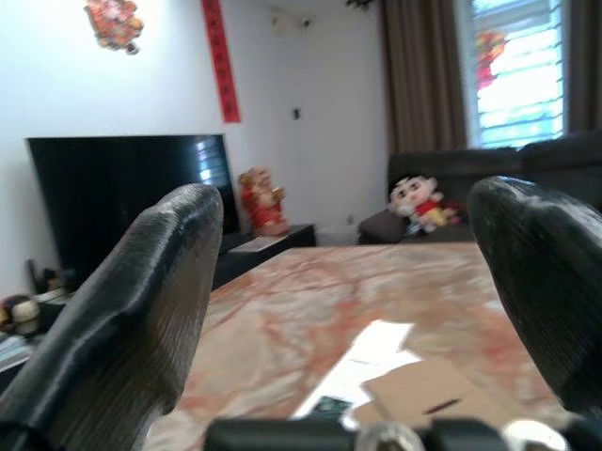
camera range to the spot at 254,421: 0.05 m
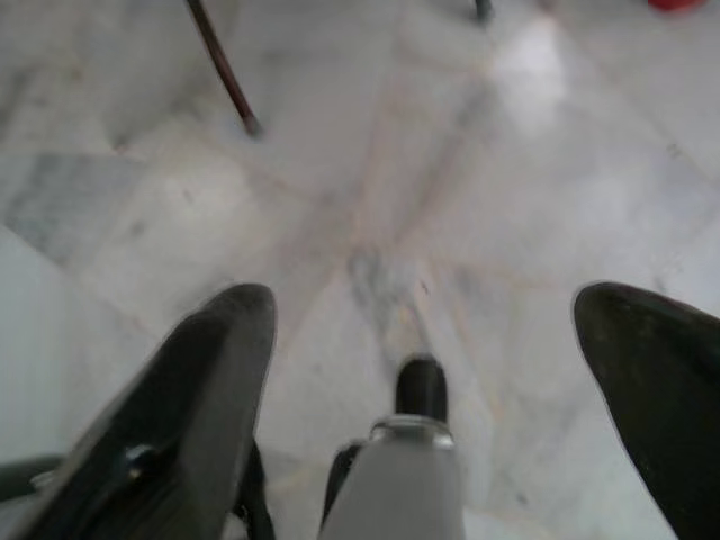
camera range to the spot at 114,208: 0.82 m
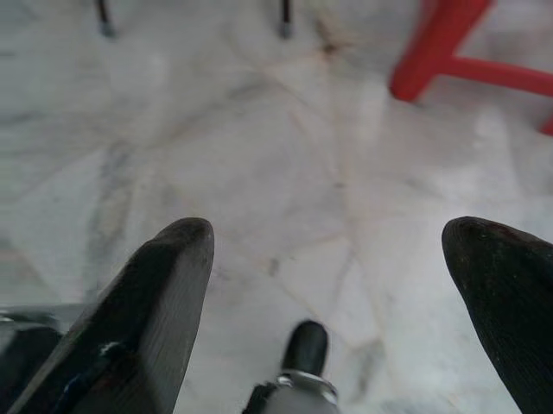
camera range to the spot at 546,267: 0.07 m
